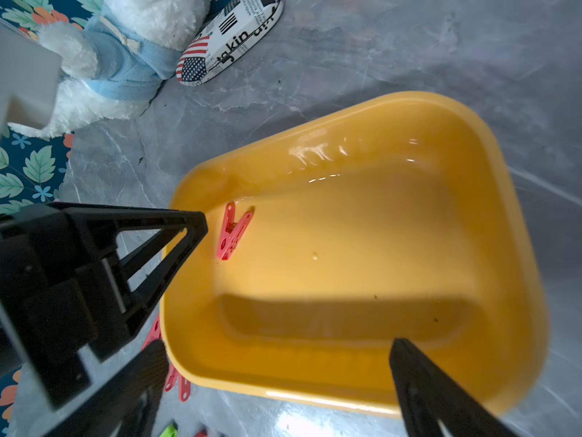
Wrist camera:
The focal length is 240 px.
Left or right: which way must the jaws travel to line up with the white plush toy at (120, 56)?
My answer: left.
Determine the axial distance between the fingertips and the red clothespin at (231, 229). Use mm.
About 157 mm along the axis.
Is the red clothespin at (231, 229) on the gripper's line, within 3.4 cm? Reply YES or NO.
NO.
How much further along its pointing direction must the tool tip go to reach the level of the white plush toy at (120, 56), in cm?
Approx. 29 cm.
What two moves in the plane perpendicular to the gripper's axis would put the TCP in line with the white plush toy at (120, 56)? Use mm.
You'd move 190 mm to the left and 115 mm up.
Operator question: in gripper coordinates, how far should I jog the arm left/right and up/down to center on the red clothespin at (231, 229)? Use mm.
Aligning the claw with the red clothespin at (231, 229) in the gripper's frame takes 42 mm to the left and 39 mm down.
